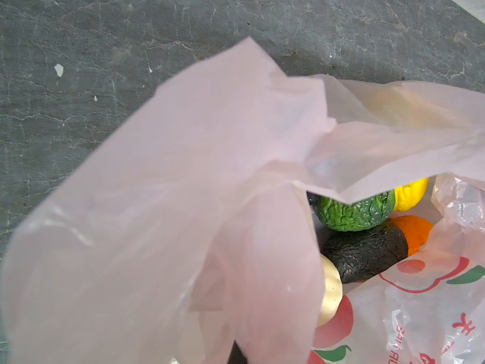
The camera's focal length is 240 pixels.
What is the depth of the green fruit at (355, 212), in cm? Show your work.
Real size ≈ 7.1 cm
Edges: (317, 216), (394, 208)
Apparent size = sqrt((394 - 317)^2 + (216 - 208)^2) = 77 px
Distance from the camera = focal length * real size / apparent size = 240 * 7.1 / 77 = 22.1 cm
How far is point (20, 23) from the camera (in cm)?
19.5
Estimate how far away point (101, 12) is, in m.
0.21
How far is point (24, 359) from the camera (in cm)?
17.1
